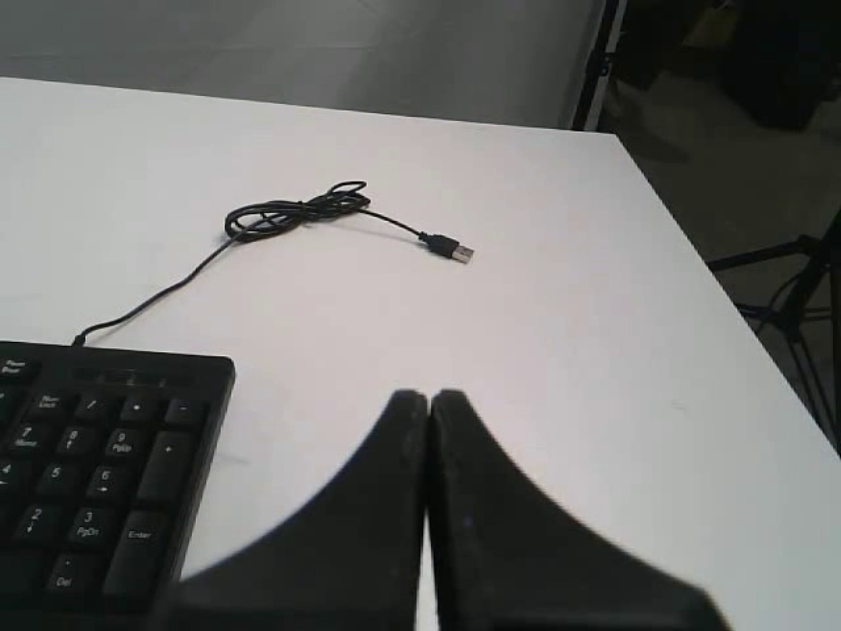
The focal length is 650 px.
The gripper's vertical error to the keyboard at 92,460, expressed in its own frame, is 3 inches down.
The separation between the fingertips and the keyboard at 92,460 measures 8 inches.
